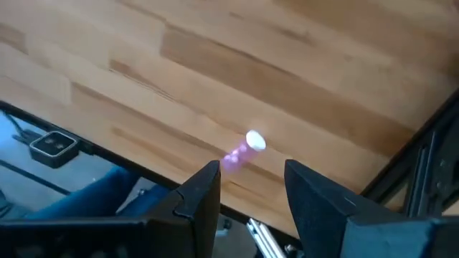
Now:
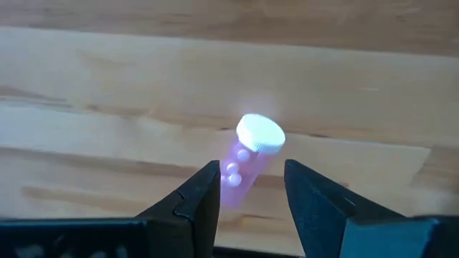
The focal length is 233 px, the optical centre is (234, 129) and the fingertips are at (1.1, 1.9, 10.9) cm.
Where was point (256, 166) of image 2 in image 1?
[248, 156]
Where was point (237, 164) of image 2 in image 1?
[239, 152]
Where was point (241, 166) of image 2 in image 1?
[240, 154]
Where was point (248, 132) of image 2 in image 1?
[250, 139]
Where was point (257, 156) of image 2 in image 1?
[250, 151]
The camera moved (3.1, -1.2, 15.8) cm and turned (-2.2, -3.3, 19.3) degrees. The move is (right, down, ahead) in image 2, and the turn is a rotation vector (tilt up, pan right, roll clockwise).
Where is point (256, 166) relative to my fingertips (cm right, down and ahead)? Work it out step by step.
In image 1: (248, 156)
Lens distortion: small
Without the rotation = (248, 156) rotated by (2.2, 3.3, -19.3) degrees = (268, 139)
Shift in y = 139 - 166 = -27 px
Pixels from centre = 139 - 129 = 10 px
Depth = (focal length * move down - pixels from centre * move ahead) / shift = (233 * (-1.2) - 10 * 15.8) / (-27) = (-279.6 - 158) / (-27) = -437.6 / (-27) = 16.2 cm
Right of the camera = (x - centre x) * depth / focal length = (256 - 234) * 16.2 / 233 = 1.5 cm
Down from the camera = (y - centre y) * depth / focal length = (166 - 129) * 16.2 / 233 = 2.6 cm
From the fingertips = (right, down, depth) - fingertips = (1.5, 2.6, 16.2) - (1.1, 1.9, 10.9) = (0.4, 0.7, 5.3) cm
If I closed now, would that point be between the fingertips? no
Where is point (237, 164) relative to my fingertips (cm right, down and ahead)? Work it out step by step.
In image 1: (239, 152)
Lens distortion: small
Without the rotation = (239, 152) rotated by (2.2, 3.3, -19.3) degrees = (258, 138)
Shift in y = 138 - 164 = -26 px
Pixels from centre = 138 - 129 = 9 px
Depth = (focal length * move down - pixels from centre * move ahead) / shift = (233 * (-1.2) - 9 * 15.8) / (-26) = (-279.6 - 142.2) / (-26) = -421.8 / (-26) = 16.2 cm
Right of the camera = (x - centre x) * depth / focal length = (237 - 234) * 16.2 / 233 = 0.2 cm
Down from the camera = (y - centre y) * depth / focal length = (164 - 129) * 16.2 / 233 = 2.4 cm
From the fingertips = (right, down, depth) - fingertips = (0.2, 2.4, 16.2) - (1.1, 1.9, 10.9) = (-0.9, 0.5, 5.3) cm
If I closed now, would that point be between the fingertips? no
